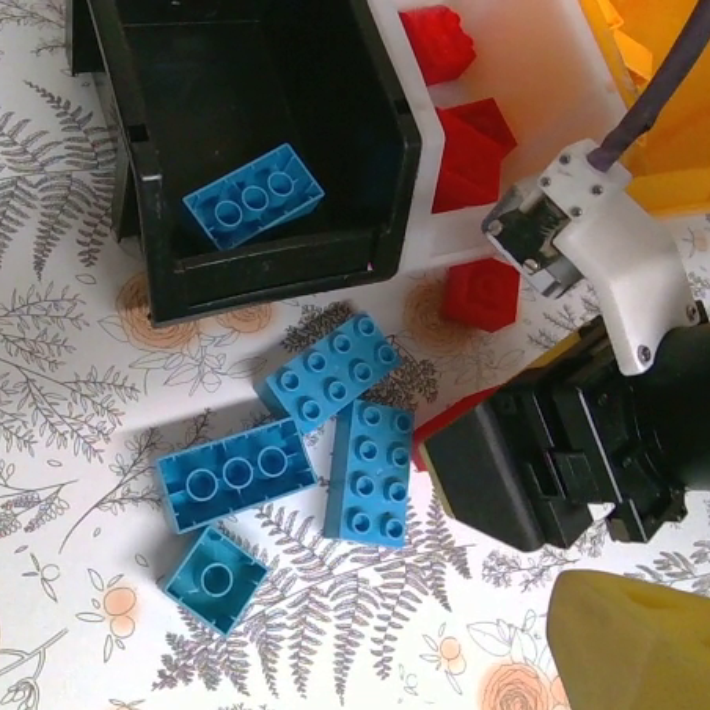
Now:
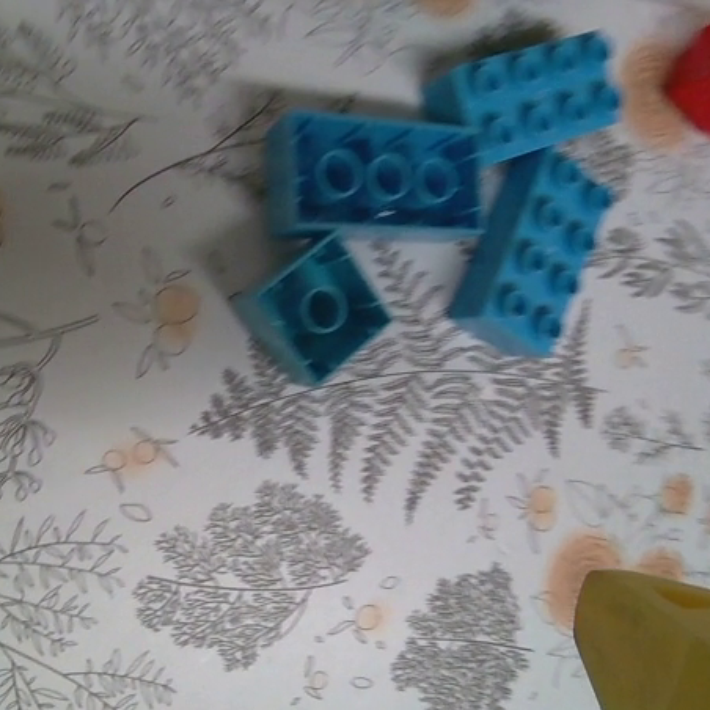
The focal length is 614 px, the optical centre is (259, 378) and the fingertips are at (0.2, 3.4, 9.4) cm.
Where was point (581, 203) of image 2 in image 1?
[391, 430]
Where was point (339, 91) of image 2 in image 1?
[198, 410]
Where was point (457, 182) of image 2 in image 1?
[290, 455]
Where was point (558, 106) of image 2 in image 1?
[350, 372]
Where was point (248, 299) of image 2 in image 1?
[168, 581]
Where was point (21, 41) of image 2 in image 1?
out of view
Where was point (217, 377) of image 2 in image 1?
[162, 642]
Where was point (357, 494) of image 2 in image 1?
[294, 694]
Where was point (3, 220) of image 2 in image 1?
out of view
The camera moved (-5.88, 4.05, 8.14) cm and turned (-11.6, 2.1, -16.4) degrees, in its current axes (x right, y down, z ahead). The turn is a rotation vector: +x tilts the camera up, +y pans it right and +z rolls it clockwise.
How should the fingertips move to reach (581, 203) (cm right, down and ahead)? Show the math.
Same point in image 1: (391, 430)
Lens distortion: small
With the camera's turn undone = (391, 430) rotated by (11.6, -2.1, 16.4) degrees = (365, 339)
Shift in x = 365 - 581 = -216 px
Pixels from centre = 365 - 259 = 106 px
Depth = (focal length × move right - pixels from centre × move ahead) / shift = (614 × (-5.88) - 106 × 8.14) / (-216) = (-3610.32 - 862.84) / (-216) = -4473.16 / (-216) = 20.7 cm
Right of the camera ≈ 11.0 cm
Down from the camera ≈ -6.0 cm
From the fingertips = (right, down, depth) - fingertips = (11.0, -6.0, 20.7) - (0.2, 3.4, 9.4) = (10.8, -9.4, 11.3) cm
If I closed now, would that point be between the fingertips? no
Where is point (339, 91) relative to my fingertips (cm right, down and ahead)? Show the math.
Same point in image 1: (198, 410)
Lens distortion: small
With the camera's turn undone = (198, 410) rotated by (11.6, -2.1, 16.4) degrees = (186, 264)
Shift in y = 264 - 91 = 173 px
Pixels from centre = 264 - 378 = -114 px
Depth = (focal length × move down - pixels from centre × move ahead) / shift = (614 × 4.05 - (-114) × 8.14) / 173 = (2486.7 - (-927.96)) / 173 = 3414.66 / 173 = 19.7 cm
Right of the camera = (x - centre x) × depth / focal length = (339 - 259) × 19.7 / 614 = 2.6 cm
Down from the camera = (y - centre y) × depth / focal length = (91 - 378) × 19.7 / 614 = -9.2 cm
From the fingertips = (right, down, depth) - fingertips = (2.6, -9.2, 19.7) - (0.2, 3.4, 9.4) = (2.4, -12.6, 10.3) cm
If I closed now, would that point be between the fingertips? no
